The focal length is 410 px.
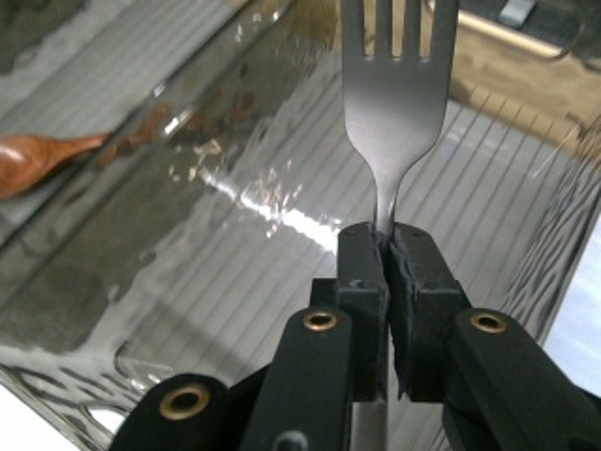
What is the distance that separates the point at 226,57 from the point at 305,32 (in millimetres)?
60

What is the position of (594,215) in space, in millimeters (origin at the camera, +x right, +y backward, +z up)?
(102, -132, 4)

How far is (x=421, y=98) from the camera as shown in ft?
0.289

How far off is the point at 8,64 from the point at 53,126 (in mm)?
59

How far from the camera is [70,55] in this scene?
0.968 ft

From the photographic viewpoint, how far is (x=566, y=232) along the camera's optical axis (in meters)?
0.147

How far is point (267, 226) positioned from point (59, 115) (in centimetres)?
16.0

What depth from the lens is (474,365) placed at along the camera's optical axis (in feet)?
0.193

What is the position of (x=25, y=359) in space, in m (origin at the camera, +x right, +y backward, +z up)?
(-0.096, -0.152, -0.047)

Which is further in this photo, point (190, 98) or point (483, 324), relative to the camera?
point (190, 98)

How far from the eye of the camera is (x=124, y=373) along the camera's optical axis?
205 mm

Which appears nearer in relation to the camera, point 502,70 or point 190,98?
point 190,98

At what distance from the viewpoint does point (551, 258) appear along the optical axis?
5.85 inches

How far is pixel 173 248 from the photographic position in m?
0.217

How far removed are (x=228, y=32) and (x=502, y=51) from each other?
5.99 inches

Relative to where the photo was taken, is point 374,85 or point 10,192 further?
point 10,192

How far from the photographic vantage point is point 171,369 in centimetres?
20.3
